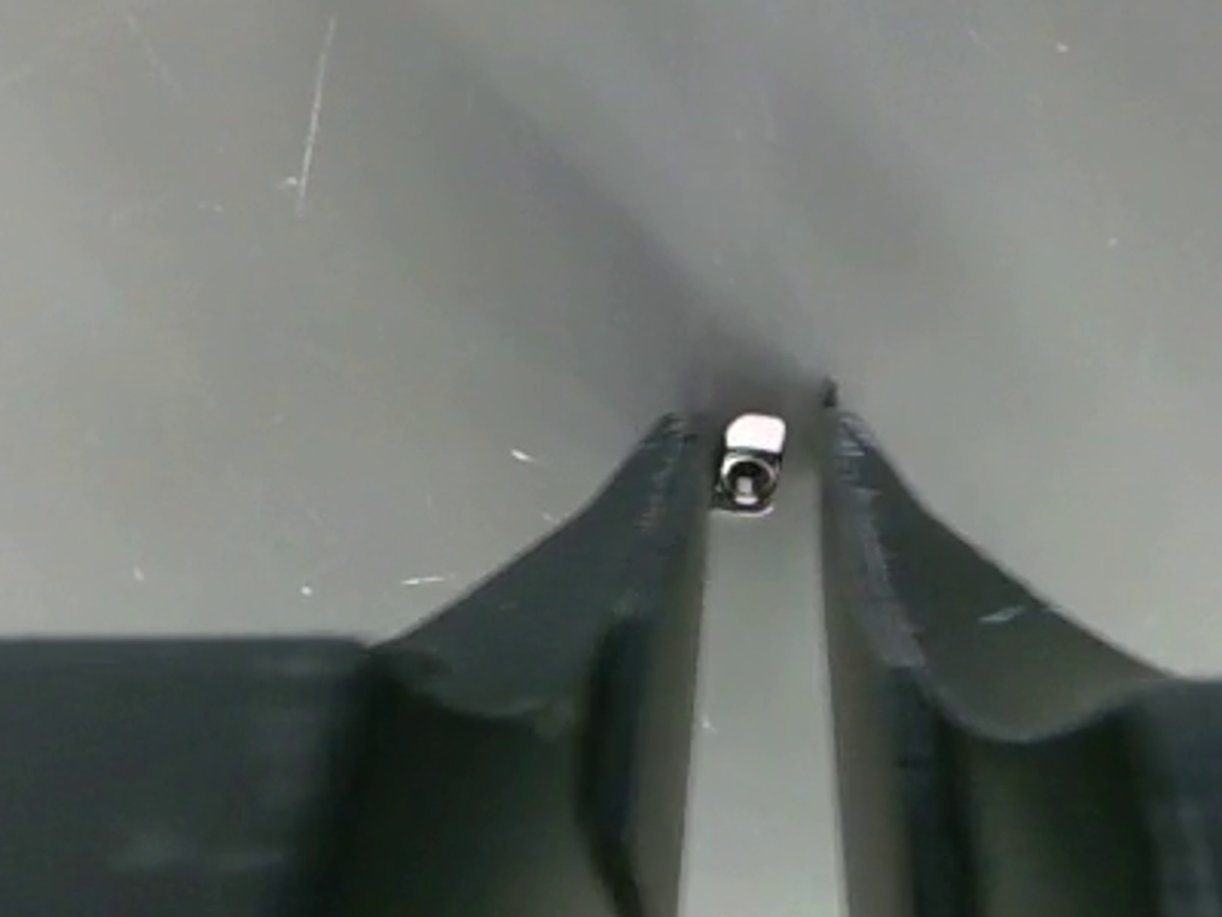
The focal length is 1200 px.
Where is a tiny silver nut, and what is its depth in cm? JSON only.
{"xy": [750, 460], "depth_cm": 14.8}
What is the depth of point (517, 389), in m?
0.147
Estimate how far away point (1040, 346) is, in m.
0.145
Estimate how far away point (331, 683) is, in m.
0.033
